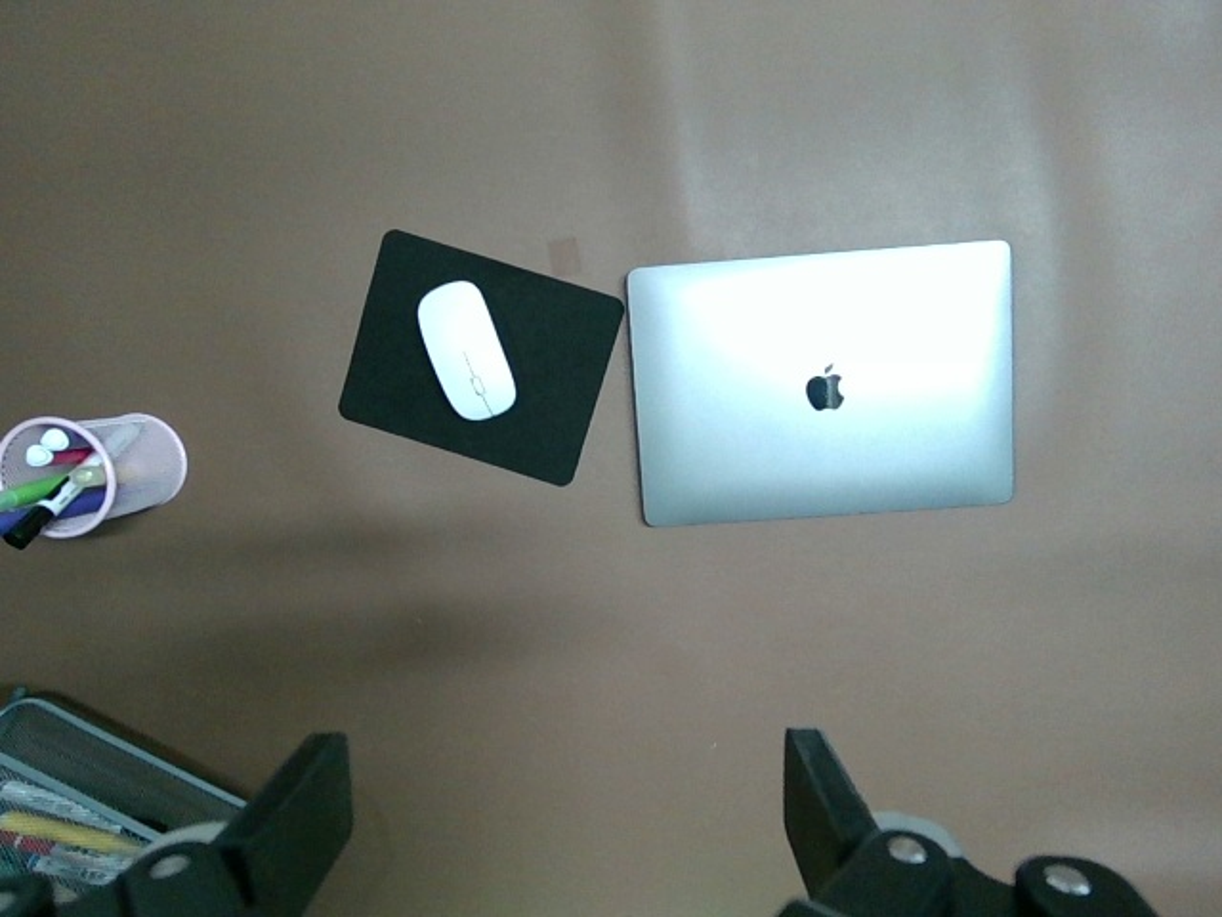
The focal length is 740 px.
> Is it true or false that the laptop lies on the side of the white mouse opposite the right? Answer in JSON.
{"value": "false"}
> If the picture were rotated 90 degrees to the left, would the white mouse sit below or above the laptop? Answer in JSON.
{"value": "below"}
> If someone assumed the white mouse was exactly as large as the laptop, would they overestimate or underestimate the size of the white mouse? Answer in JSON.
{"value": "overestimate"}
> If the ratio of the length of the laptop to the length of the white mouse were reported as less than 1, would that be an error? Answer in JSON.
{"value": "yes"}
